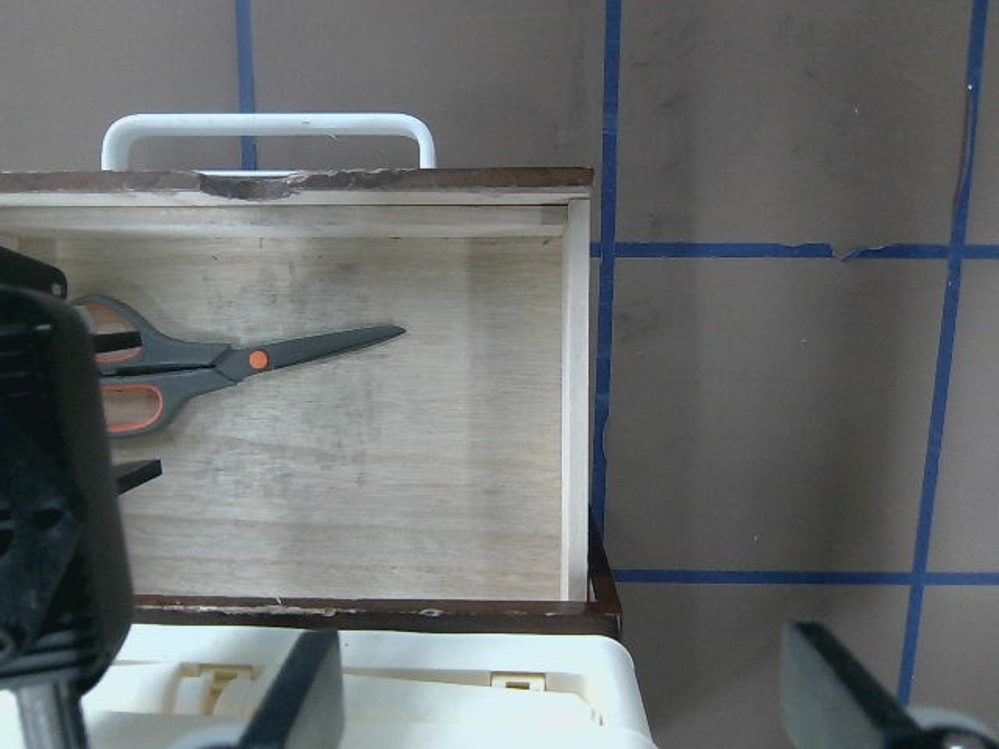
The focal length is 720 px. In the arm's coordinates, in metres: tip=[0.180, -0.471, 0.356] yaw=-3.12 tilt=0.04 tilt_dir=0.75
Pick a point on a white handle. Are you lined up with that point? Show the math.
White handle: at (130, 128)
Spot straight below the gripper: (538, 429)
Offset right in the picture: about -0.204 m
Offset up in the picture: about 0.160 m
Picture right, in the arm's axes = (cos(yaw), sin(yaw)) = (cos(-3.12), sin(-3.12)) = (-1.000, -0.022)
Picture up, in the arm's axes = (-sin(yaw), cos(yaw)) = (0.022, -1.000)
Move = offset right * picture right + offset up * picture up = -0.204 * (-1.000, -0.022) + 0.160 * (0.022, -1.000) = (0.208, -0.156) m
Target = tip + move = (0.180, -0.471) + (0.208, -0.156) = (0.388, -0.627) m
Distance to move = sqrt(0.208^2 + (-0.156)^2) = 0.260 m
Lined up (within 0.02 m)? 0.260 >= 0.02, so no
